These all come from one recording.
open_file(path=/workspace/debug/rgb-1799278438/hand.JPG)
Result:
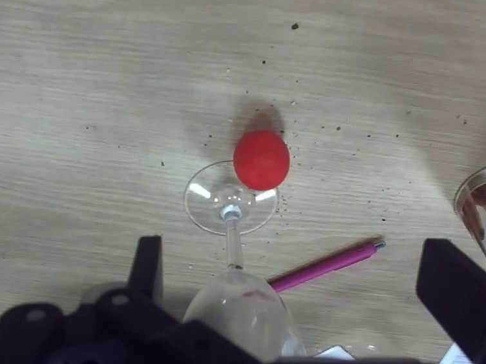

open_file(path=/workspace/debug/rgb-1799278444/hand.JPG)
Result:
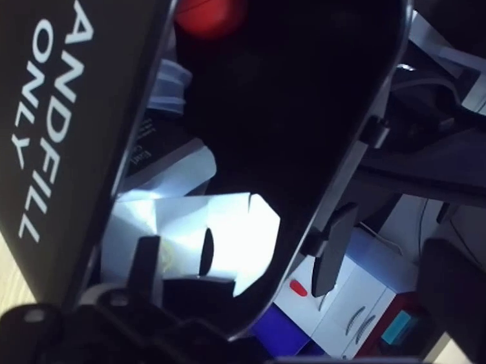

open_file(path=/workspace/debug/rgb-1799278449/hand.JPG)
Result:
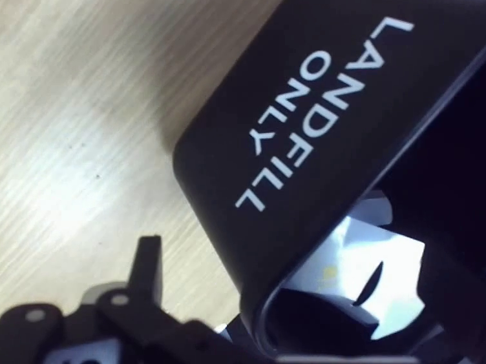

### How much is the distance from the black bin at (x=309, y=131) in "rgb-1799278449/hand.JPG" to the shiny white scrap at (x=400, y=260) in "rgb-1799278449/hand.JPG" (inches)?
3.3 inches

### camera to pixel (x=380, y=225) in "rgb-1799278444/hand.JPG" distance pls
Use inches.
103.4 inches

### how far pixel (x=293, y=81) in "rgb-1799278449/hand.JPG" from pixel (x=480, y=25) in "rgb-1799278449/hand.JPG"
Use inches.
3.6 inches

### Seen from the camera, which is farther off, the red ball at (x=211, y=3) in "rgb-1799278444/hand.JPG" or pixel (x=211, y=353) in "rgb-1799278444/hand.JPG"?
The red ball at (x=211, y=3) in "rgb-1799278444/hand.JPG"

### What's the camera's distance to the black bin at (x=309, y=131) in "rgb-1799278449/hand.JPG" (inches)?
8.8 inches

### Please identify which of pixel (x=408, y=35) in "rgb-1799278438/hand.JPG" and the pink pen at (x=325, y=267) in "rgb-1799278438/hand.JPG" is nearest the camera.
Pixel (x=408, y=35) in "rgb-1799278438/hand.JPG"

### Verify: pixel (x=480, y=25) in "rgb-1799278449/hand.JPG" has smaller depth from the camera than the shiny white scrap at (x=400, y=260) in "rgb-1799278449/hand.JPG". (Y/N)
Y

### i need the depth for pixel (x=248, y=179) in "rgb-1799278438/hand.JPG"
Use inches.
13.3 inches

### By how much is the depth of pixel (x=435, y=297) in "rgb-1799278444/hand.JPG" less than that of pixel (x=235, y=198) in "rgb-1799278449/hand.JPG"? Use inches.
3.4 inches

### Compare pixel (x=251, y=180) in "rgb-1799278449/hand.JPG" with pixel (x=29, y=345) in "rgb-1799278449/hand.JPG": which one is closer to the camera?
Pixel (x=29, y=345) in "rgb-1799278449/hand.JPG"

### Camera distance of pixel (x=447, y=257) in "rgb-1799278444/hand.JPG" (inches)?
5.8 inches

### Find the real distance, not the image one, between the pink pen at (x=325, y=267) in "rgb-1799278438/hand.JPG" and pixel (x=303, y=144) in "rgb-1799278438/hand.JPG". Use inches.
5.2 inches

